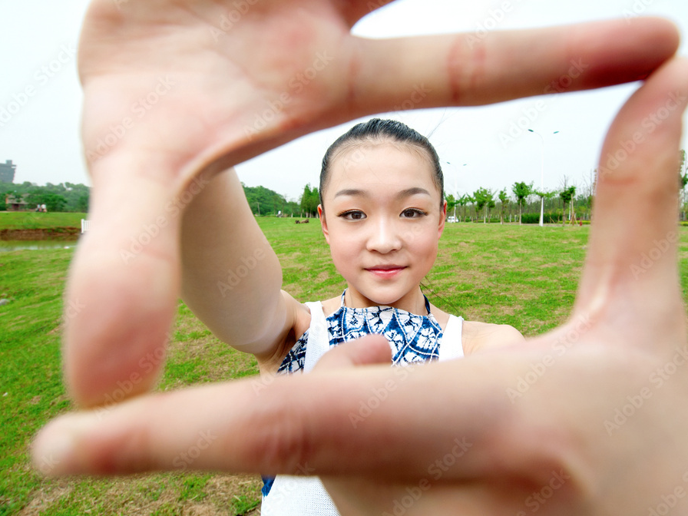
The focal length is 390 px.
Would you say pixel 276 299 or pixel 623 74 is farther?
pixel 276 299

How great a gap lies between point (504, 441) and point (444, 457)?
3.3 inches

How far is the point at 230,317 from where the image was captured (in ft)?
3.24

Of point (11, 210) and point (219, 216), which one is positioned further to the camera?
point (11, 210)

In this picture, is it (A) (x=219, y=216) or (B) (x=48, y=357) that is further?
(B) (x=48, y=357)

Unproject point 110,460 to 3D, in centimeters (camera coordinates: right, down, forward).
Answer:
(-25, 22, 41)

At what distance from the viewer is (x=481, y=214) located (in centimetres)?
3546

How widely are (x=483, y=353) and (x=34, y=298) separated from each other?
403 inches

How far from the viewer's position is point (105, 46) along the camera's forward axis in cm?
59

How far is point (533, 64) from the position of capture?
58cm

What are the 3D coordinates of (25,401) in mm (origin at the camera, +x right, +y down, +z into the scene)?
(-3075, 1384, 3662)

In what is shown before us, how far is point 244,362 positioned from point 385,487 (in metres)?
3.52

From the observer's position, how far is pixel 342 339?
1244 mm

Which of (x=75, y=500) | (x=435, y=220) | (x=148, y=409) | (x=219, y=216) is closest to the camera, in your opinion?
(x=148, y=409)

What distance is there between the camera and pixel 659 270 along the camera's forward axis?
60cm

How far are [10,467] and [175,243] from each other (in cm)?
350

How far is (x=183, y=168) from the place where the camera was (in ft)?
1.82

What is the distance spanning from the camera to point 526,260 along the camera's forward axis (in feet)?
24.2

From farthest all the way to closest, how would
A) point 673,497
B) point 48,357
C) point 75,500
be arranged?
1. point 48,357
2. point 75,500
3. point 673,497

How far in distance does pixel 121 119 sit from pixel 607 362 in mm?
787

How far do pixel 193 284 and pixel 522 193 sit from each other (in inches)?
967

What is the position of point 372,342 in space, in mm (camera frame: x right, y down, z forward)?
(40, 121, 557)

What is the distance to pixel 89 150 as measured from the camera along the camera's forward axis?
0.55 meters
